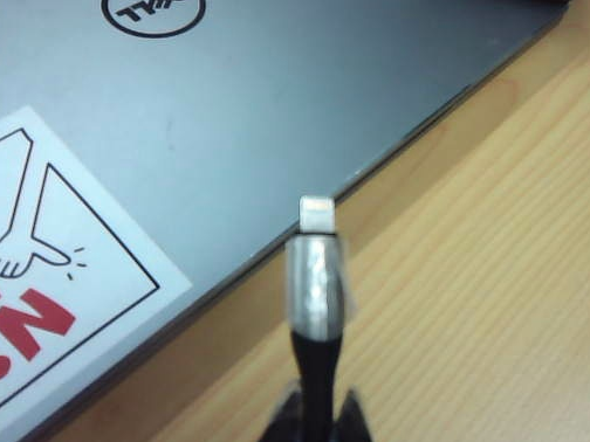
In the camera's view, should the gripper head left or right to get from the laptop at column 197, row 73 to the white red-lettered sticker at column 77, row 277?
Left.
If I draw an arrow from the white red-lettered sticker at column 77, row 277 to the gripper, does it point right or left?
Right.
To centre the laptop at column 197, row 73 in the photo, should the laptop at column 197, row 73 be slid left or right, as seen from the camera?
Right.
